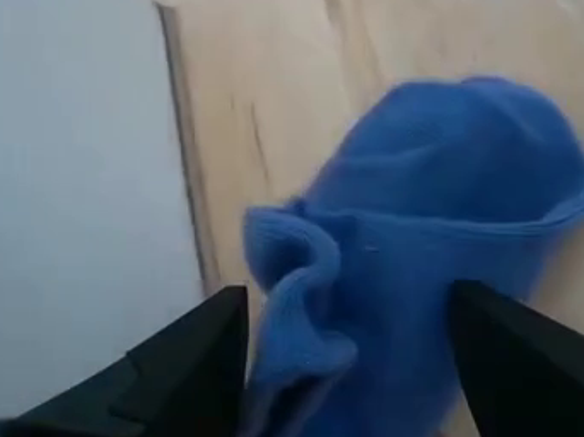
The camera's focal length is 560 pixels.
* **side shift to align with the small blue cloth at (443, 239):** right by 0.6 inches
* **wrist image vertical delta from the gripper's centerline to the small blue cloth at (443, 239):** up by 0.6 inches
